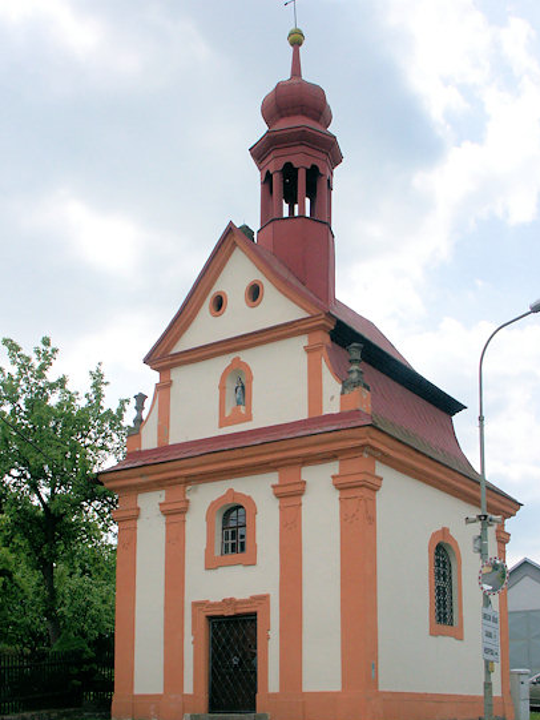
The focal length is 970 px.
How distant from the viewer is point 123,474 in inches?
906

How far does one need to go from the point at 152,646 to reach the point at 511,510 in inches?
416

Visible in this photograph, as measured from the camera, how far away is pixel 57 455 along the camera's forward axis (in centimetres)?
2769

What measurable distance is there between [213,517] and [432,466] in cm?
508

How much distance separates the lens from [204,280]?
78.8 ft

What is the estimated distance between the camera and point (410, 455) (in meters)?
20.8

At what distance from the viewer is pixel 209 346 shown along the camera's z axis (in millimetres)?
23203

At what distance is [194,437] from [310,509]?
4148mm

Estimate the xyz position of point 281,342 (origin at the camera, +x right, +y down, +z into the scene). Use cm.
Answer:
(26, -39, 2199)

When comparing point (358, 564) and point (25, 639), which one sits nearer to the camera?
point (358, 564)

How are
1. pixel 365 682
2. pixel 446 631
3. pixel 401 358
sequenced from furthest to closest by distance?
1. pixel 401 358
2. pixel 446 631
3. pixel 365 682

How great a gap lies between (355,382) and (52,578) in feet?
44.5

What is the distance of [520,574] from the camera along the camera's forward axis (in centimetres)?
4928

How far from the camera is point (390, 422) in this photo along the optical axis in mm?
21531

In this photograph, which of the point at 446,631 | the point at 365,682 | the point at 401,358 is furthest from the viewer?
the point at 401,358

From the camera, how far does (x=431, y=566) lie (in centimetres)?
2155

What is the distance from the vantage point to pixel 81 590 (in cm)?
2918

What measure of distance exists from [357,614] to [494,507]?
8141 millimetres

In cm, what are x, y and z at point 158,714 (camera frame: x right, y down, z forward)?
(-241, 769, 2093)

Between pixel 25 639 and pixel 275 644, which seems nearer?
pixel 275 644

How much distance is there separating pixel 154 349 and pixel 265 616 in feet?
25.0

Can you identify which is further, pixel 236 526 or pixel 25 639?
pixel 25 639

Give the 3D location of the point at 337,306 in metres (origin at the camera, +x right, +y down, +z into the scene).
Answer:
(1.76, -1.40, 25.33)
